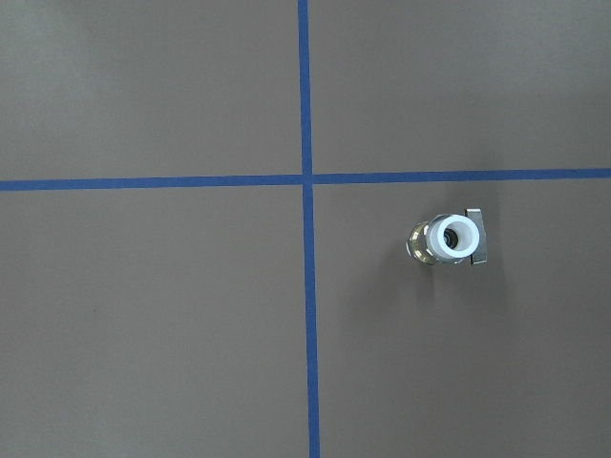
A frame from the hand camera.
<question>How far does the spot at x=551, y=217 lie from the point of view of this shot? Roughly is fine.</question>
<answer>It's about 443 mm away.</answer>
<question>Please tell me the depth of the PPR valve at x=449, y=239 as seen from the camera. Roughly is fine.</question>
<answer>The depth is 376 mm.</answer>
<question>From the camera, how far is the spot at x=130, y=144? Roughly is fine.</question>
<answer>It's roughly 440 mm from the lens.</answer>
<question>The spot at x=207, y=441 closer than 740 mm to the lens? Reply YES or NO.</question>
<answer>YES</answer>
